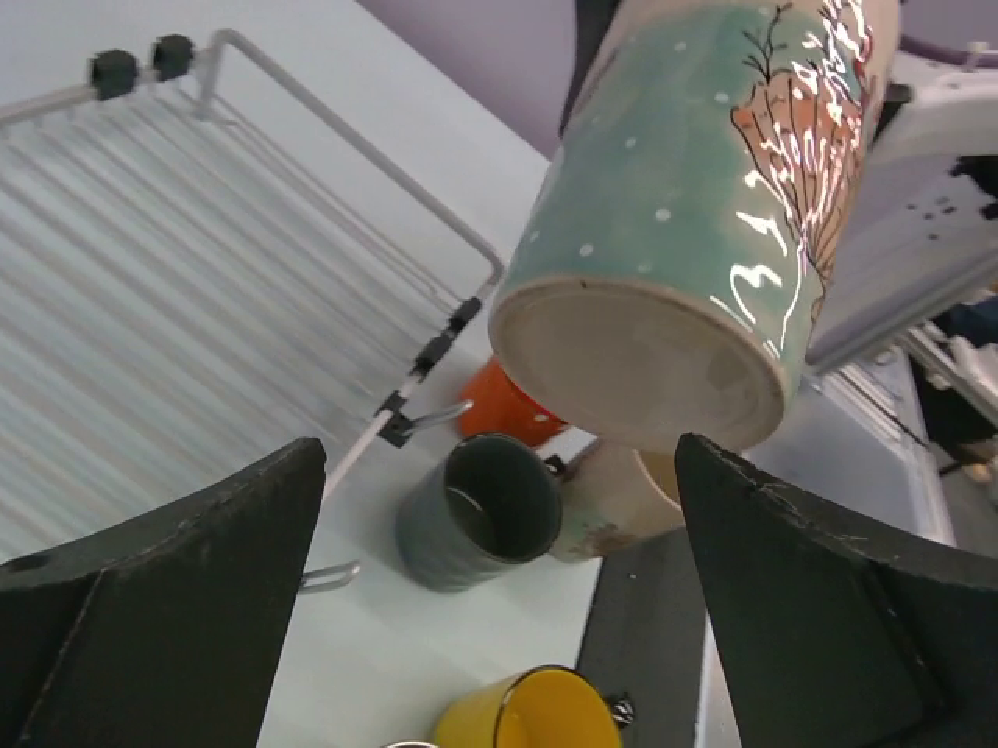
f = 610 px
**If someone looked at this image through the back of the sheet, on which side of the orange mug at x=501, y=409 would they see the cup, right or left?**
left

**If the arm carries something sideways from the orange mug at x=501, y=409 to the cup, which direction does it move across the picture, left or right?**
right

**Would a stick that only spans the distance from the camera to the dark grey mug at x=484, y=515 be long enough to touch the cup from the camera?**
yes

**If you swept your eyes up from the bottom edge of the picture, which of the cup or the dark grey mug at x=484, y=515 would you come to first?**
the dark grey mug

